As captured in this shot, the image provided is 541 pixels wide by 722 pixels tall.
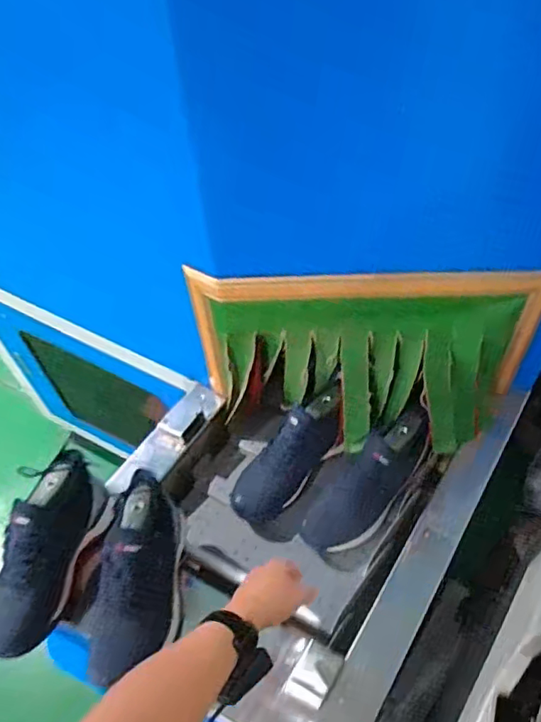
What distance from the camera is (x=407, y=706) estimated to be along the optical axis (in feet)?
3.800

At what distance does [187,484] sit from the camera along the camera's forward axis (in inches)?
41.68

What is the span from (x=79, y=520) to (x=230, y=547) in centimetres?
25.0

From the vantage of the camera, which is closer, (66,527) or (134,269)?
(66,527)

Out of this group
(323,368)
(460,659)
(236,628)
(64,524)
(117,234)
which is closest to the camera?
(236,628)

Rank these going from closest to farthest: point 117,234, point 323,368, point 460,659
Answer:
point 323,368, point 460,659, point 117,234

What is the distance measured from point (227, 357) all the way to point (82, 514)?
0.370 m

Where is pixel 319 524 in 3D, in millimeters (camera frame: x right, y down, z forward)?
(88, 294, 922)

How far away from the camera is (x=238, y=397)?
3.508ft

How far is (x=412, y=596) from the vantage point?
0.781 metres

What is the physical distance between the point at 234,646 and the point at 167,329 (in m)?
1.423

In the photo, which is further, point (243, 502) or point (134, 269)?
point (134, 269)

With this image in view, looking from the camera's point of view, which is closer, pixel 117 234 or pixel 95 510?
pixel 95 510

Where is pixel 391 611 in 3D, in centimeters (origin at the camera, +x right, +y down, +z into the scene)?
(19.1, 39.7, 77.1)

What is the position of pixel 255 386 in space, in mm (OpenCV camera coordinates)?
(-25, 60, 1091)

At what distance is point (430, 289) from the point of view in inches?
37.53

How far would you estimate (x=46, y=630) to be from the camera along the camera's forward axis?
79.7cm

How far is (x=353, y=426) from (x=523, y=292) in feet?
1.203

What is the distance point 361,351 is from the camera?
0.988m

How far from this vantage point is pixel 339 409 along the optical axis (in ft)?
3.253

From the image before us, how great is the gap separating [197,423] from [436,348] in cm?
47.2

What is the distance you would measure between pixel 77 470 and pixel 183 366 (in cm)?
106.0

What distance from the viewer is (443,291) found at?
0.949m
